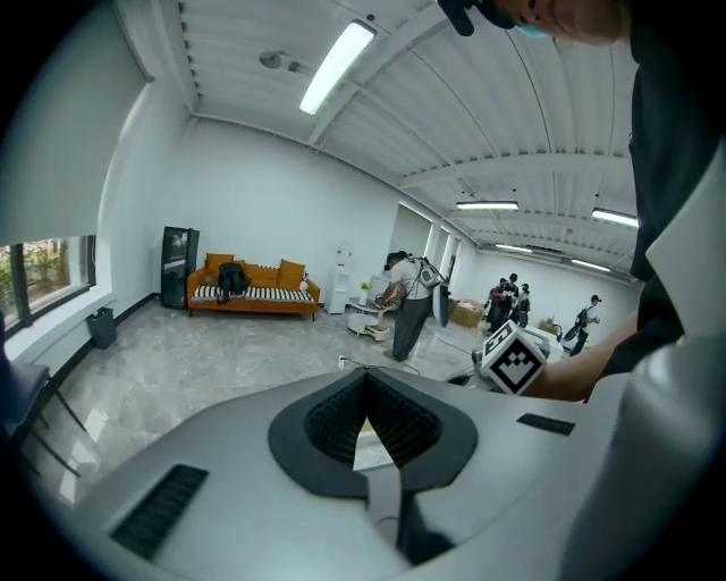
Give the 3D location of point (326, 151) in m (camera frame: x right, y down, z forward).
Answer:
(-0.631, -2.304, 2.450)

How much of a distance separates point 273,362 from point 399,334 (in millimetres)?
1409

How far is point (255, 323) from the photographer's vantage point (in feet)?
6.631

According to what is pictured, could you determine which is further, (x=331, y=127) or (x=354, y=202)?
(x=354, y=202)

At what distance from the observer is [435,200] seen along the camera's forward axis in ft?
13.000

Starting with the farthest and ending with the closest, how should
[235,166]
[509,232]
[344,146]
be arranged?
[509,232], [344,146], [235,166]

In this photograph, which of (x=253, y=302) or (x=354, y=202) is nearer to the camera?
(x=253, y=302)

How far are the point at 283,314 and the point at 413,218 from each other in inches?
146.02

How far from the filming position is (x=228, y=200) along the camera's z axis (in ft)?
6.669

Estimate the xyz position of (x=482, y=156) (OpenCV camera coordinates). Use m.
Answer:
(1.742, -1.900, 1.829)

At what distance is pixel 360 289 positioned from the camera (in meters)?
3.725

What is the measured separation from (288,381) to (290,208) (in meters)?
2.552

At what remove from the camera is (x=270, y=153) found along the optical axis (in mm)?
2146

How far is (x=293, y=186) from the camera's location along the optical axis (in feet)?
8.210

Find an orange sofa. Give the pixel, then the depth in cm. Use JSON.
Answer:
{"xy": [253, 284], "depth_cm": 231.7}

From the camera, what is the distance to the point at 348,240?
3289 millimetres

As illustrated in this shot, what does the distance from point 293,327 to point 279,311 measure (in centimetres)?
29.3

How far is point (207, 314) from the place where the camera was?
1807 millimetres
